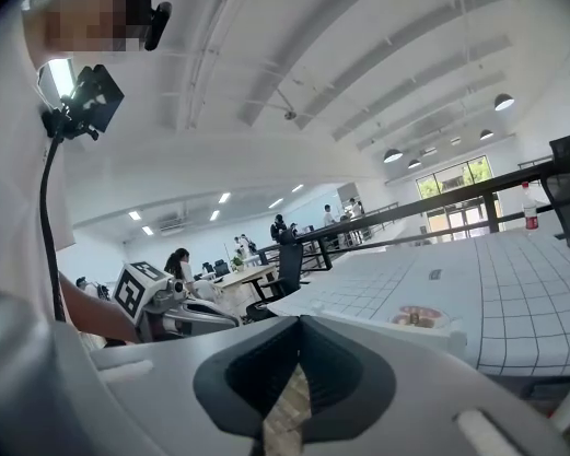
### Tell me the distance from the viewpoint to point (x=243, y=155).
3.064 metres

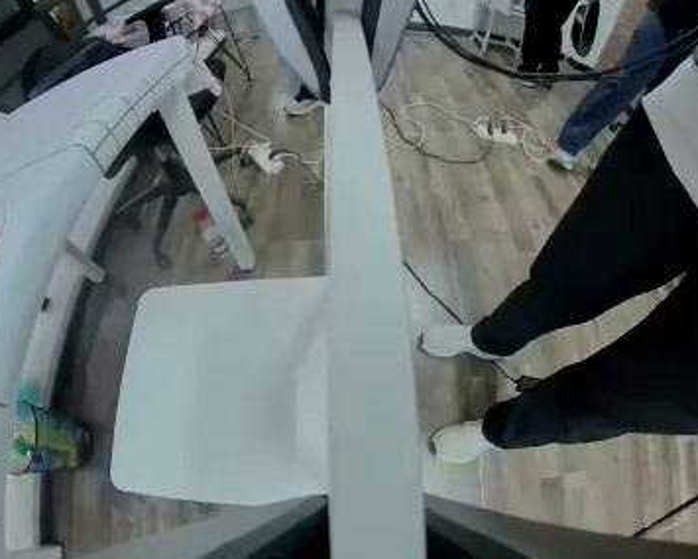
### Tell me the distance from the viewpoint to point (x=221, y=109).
1.736 metres

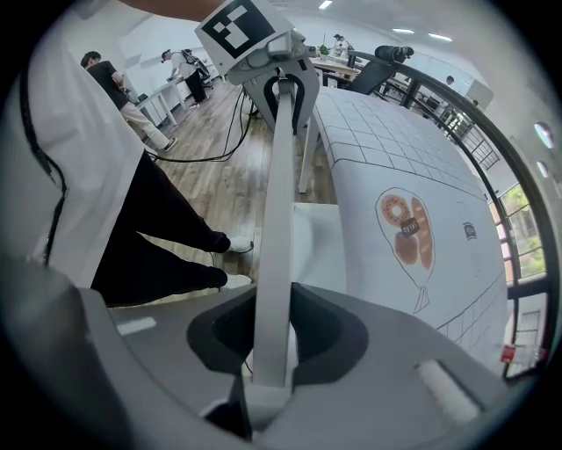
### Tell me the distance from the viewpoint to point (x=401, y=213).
0.176 metres

